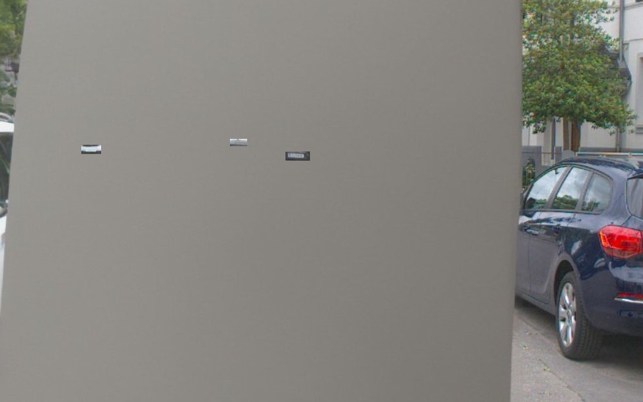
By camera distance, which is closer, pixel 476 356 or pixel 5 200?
pixel 5 200

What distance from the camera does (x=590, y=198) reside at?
8552 millimetres

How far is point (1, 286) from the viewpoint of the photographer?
6805mm

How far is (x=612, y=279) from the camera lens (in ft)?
25.0

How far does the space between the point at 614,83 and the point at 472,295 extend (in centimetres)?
1796

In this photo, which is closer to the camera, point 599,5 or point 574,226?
point 574,226

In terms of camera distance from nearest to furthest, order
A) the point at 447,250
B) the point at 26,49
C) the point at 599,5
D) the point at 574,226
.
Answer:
1. the point at 574,226
2. the point at 447,250
3. the point at 599,5
4. the point at 26,49

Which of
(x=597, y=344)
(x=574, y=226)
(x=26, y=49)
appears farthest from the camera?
(x=26, y=49)

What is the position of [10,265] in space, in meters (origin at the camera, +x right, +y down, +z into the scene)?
(-2.03, 0.40, 6.97)

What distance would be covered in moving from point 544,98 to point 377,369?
67.0 feet

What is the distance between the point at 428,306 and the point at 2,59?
24247 millimetres

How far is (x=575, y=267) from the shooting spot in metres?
8.53

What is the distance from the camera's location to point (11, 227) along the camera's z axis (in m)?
7.06

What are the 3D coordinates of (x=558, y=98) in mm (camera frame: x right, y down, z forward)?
(5989, -2477, 27008)

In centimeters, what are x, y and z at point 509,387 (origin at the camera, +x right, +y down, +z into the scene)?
(125, 118, 721)

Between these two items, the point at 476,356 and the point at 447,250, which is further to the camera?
the point at 447,250

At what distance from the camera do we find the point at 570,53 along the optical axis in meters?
27.1

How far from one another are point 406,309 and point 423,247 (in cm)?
571

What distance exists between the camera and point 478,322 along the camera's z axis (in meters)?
9.67

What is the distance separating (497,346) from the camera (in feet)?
28.2

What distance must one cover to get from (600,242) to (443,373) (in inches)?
61.5

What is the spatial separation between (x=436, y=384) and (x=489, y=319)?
2791mm

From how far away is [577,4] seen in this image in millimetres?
31673
